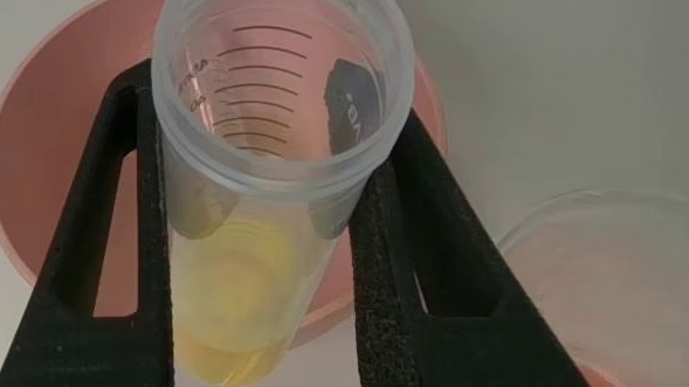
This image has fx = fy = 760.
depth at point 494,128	13.3 inches
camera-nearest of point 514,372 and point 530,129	Point 514,372
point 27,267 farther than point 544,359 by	5.2 inches
